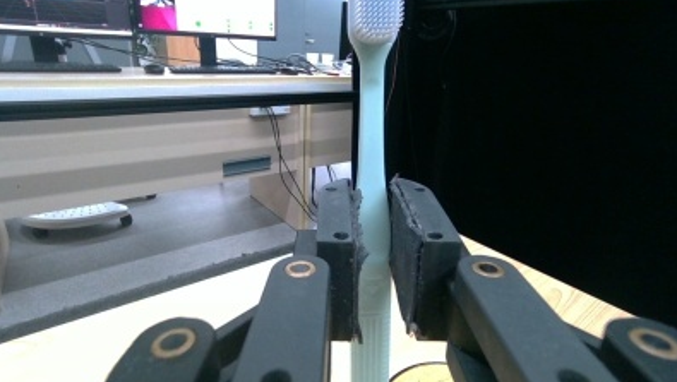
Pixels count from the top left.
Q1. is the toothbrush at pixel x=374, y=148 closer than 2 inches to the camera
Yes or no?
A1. No

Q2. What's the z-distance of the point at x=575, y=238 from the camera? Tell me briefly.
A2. Depth: 44.3 inches.

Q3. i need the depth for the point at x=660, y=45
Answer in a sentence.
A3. It's about 35.4 inches away.

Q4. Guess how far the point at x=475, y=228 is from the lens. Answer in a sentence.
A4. The depth is 56.3 inches.

